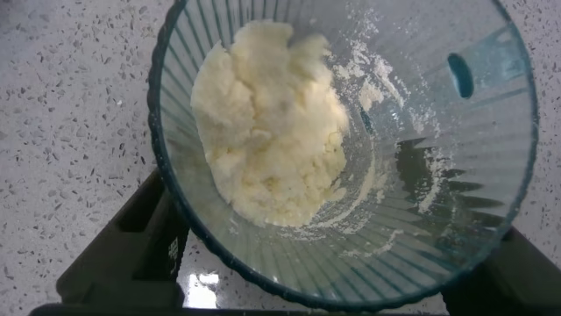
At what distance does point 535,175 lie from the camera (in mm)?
189

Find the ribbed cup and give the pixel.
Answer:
[438,175]

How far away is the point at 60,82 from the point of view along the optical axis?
5.99 inches

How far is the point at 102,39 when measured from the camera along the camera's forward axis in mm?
158

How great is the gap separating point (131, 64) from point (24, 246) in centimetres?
10.9

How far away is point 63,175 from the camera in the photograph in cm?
14.9

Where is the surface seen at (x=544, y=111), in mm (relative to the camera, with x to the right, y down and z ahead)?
(184, -35, 194)

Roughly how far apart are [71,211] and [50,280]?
36 millimetres

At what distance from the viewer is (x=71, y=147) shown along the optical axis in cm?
15.0

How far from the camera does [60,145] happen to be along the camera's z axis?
5.89 inches

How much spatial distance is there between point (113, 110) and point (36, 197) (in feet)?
0.20

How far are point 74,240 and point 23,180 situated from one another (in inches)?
1.61

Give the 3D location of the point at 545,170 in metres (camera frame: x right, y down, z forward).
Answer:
(0.180, 0.006, 0.190)

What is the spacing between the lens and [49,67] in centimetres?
15.2

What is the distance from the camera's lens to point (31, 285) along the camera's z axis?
5.60 inches
